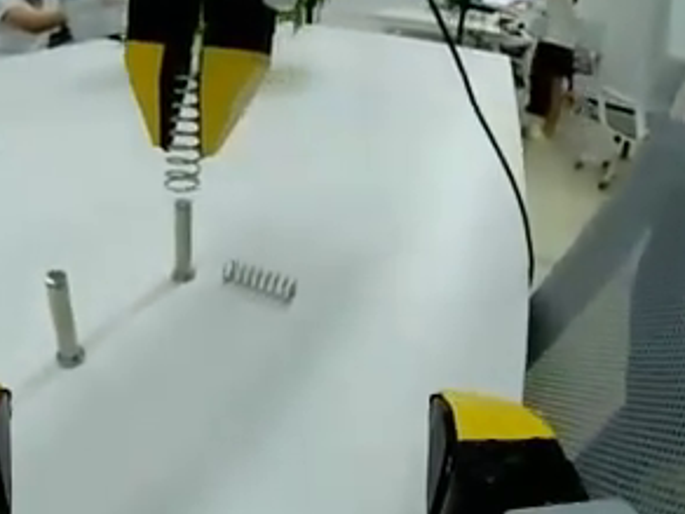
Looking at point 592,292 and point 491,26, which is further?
point 491,26

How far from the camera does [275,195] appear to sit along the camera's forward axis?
467mm

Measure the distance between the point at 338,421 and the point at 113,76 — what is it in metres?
0.86

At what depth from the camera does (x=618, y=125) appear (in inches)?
111.84

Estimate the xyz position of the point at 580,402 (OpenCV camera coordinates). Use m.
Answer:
(0.148, 0.092, 0.269)

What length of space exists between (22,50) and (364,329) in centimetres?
210.6

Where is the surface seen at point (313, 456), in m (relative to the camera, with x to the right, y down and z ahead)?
(-0.010, 0.098, 0.229)

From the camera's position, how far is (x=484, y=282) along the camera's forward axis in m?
0.38

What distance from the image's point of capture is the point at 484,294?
36.7cm

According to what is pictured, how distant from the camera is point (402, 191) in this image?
513 mm

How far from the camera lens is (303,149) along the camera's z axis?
0.59m

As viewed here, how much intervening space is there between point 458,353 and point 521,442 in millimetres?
219

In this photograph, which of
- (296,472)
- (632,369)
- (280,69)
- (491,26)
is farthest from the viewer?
(491,26)

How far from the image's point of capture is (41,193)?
407 mm

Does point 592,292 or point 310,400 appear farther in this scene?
point 592,292

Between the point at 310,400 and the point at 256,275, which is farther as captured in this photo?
the point at 256,275

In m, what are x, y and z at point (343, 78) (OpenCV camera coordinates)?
(0.010, -0.368, 0.991)

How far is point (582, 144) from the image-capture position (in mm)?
3546

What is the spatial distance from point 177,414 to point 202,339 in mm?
61

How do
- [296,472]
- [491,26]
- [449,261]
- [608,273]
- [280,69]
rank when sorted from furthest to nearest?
[491,26] → [280,69] → [449,261] → [608,273] → [296,472]

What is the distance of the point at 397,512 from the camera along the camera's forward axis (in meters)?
0.21

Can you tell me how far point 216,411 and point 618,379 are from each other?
0.22m

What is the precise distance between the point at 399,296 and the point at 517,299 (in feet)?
0.31
